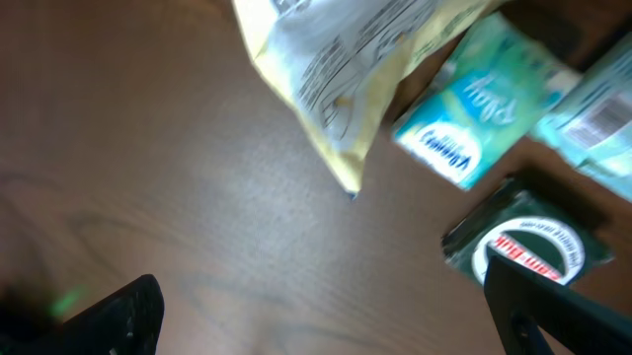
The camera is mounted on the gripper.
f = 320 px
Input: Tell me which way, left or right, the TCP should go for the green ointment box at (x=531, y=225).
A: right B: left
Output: A
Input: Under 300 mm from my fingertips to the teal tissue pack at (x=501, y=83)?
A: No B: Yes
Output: B
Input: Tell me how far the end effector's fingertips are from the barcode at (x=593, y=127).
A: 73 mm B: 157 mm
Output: B
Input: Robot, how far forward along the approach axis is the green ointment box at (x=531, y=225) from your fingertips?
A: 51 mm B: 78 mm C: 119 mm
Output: B
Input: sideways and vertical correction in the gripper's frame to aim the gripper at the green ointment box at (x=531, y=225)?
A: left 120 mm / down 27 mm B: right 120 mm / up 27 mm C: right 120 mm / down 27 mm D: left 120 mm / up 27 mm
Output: C
